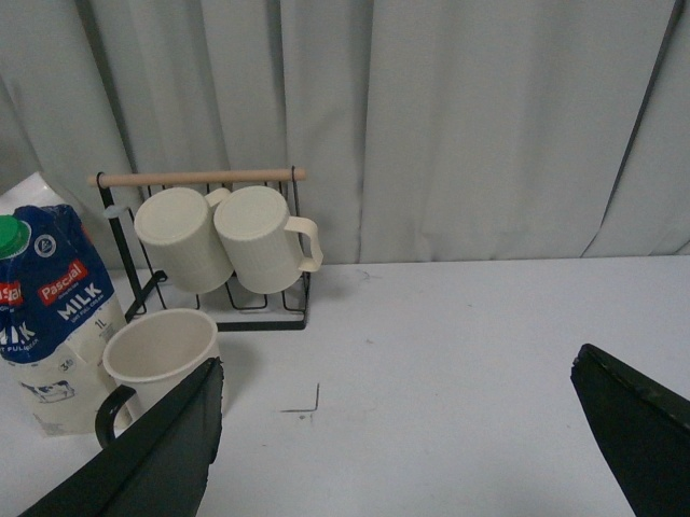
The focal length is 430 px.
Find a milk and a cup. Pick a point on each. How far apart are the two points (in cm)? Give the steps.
Milk: at (52, 312), depth ≈ 32.8 cm
Cup: at (157, 357), depth ≈ 42.1 cm
Gap in the image plane ≈ 6.8 cm
Depth gap = 42.1 - 32.8 = 9.3 cm
Straight-line distance = √(gap in the image plane² + depth gap²) = √(6.8² + 9.3²) = 11.5 cm
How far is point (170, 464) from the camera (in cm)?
7.6
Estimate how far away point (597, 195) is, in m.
0.562
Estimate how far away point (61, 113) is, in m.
0.493
